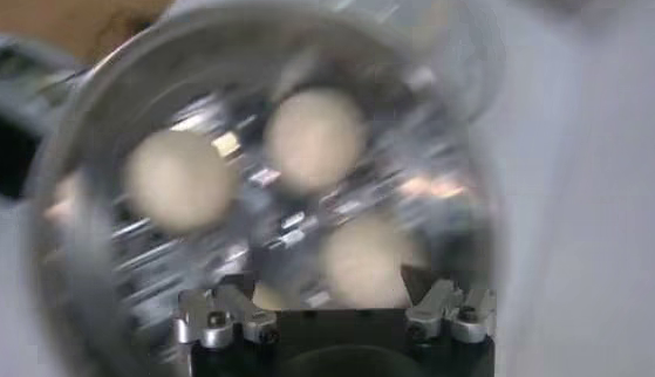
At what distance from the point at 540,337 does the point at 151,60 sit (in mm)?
559

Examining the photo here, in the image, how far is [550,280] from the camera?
54.3cm

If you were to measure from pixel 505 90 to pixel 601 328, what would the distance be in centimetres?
35.6

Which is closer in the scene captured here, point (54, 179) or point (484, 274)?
point (54, 179)

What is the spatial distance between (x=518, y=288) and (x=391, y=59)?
0.388m

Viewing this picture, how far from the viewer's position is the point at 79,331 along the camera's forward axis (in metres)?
0.231

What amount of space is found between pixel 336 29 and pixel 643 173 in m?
0.437

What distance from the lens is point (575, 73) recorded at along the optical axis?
0.662m

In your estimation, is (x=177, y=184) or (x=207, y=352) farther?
(x=177, y=184)

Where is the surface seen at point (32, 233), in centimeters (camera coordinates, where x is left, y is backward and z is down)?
(16.2, -20.7, 2.5)

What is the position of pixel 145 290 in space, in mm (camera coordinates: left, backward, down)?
(130, -273, 74)

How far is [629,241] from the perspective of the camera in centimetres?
45.3

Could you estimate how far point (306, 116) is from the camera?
0.300 m

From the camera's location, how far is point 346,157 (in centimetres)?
30.7

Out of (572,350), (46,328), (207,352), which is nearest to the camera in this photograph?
(207,352)

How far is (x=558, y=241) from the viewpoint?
563 mm

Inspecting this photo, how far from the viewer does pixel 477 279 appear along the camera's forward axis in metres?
0.277
